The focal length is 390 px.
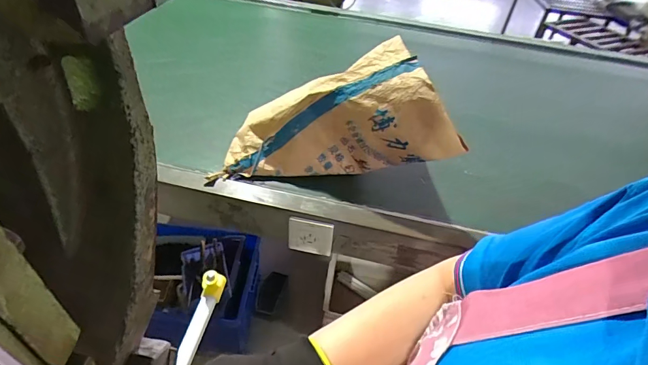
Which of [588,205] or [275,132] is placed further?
[275,132]

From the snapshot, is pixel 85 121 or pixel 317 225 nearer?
pixel 85 121

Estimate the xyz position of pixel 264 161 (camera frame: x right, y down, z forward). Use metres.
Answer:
(-0.125, -0.043, 0.821)

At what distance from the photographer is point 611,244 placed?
22.1cm

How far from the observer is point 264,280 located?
5.507 feet

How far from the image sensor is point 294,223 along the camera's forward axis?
76.2 centimetres

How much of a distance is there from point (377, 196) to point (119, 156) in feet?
2.460

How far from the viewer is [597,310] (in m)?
0.193

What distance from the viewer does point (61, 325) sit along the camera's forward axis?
0.454ft

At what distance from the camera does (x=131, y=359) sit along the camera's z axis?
202 mm

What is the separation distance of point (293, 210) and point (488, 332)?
1.842 ft

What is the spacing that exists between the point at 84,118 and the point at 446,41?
1.351 metres

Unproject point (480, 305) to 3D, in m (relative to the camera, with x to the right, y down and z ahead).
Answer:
(0.096, 0.075, 0.238)

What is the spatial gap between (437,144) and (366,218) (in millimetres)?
193

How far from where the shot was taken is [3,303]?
0.112 m

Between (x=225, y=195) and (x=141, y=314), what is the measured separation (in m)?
0.590

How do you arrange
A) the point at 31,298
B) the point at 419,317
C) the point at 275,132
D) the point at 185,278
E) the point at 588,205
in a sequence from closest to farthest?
the point at 31,298, the point at 588,205, the point at 419,317, the point at 275,132, the point at 185,278

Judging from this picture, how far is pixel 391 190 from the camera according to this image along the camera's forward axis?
0.882m

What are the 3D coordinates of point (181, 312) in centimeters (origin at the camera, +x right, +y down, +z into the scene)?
(-44.6, 40.7, 122.1)

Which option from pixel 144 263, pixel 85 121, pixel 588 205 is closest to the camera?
pixel 85 121

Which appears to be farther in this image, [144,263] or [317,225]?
[317,225]

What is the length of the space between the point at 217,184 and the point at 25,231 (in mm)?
611

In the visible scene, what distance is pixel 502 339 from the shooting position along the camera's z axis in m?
0.213
